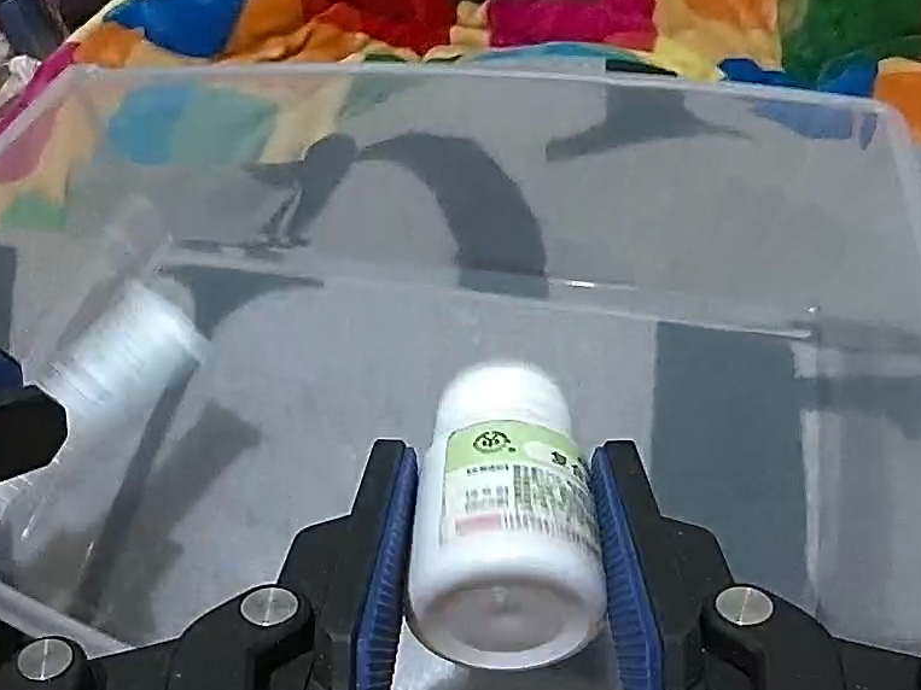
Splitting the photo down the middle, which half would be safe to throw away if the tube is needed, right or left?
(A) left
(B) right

B

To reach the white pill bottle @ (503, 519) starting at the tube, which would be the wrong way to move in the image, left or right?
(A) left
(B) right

A

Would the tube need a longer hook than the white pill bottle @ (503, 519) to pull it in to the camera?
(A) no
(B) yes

B

